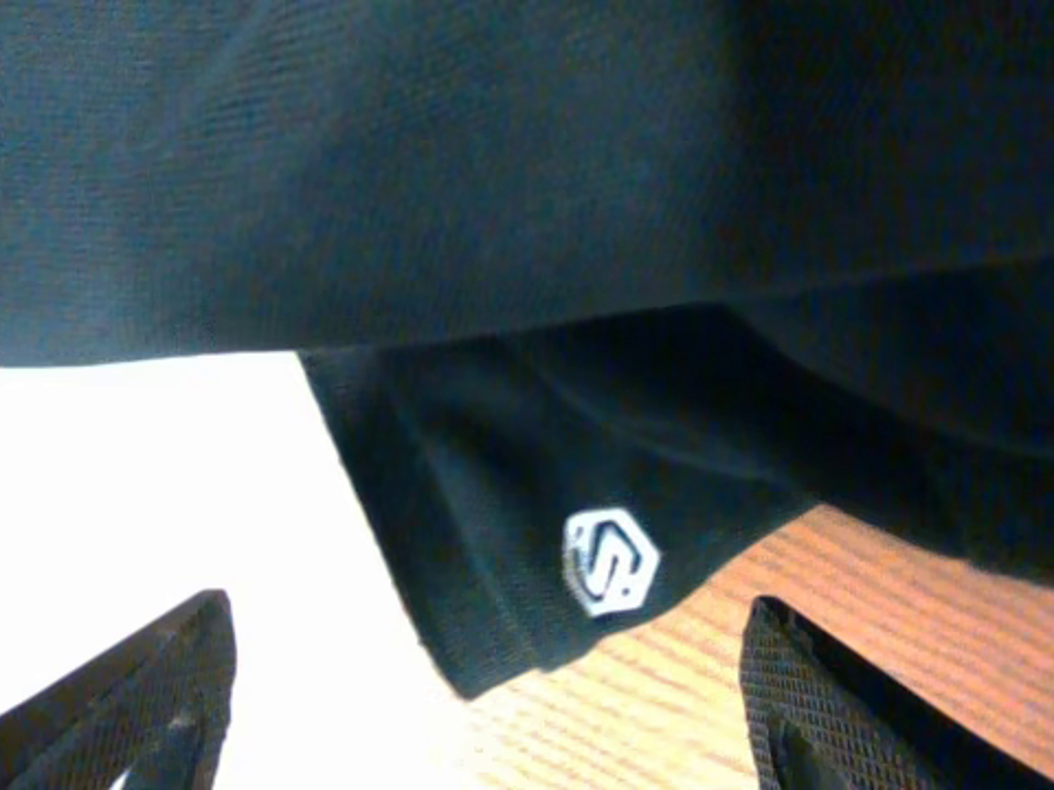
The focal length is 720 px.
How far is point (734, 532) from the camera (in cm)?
11.5
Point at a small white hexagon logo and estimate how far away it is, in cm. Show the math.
Position in the image: (611, 551)
Opposite edges: (606, 510), (617, 610)
Apparent size = √((617 - 606)² + (610 - 510)²) = 101 px
True size ≈ 1.6 cm
Distance from the camera = focal length × true size / apparent size = 720 × 1.6 / 101 = 11.4 cm
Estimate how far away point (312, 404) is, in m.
0.123
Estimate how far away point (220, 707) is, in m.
0.092
